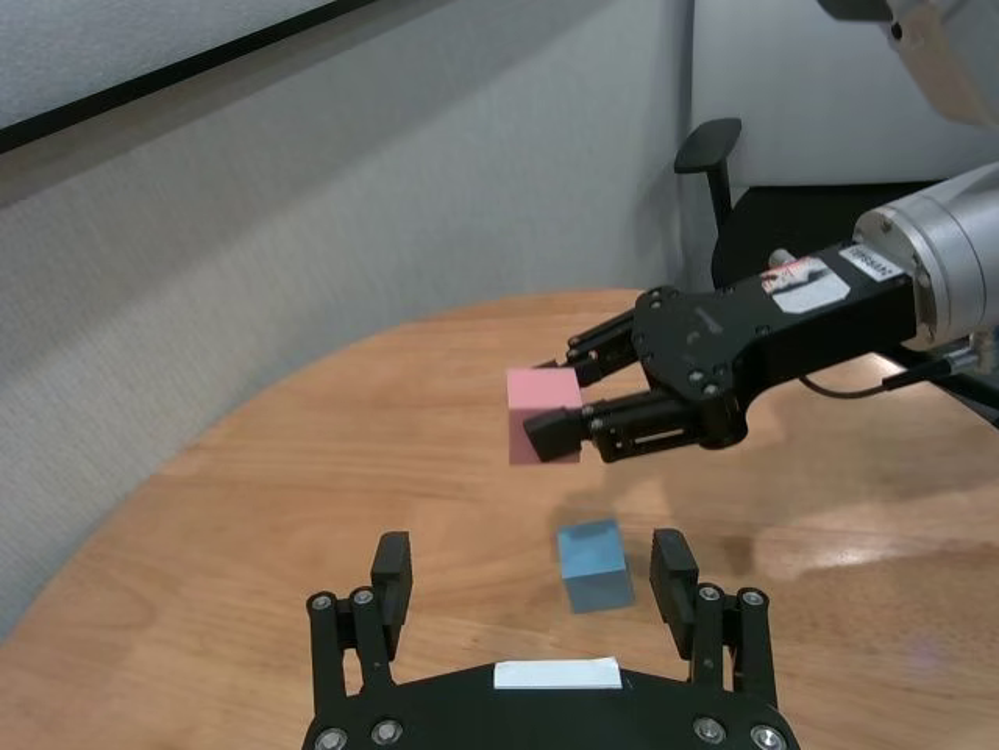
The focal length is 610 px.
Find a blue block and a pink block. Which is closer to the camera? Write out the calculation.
Blue block: at (590, 553), depth ~ 28.8 cm
Pink block: at (536, 391), depth ~ 25.3 cm
Depths: 25.3 < 28.8
Closer to the camera: pink block
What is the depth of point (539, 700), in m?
0.10
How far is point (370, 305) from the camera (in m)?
0.65
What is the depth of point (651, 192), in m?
1.22
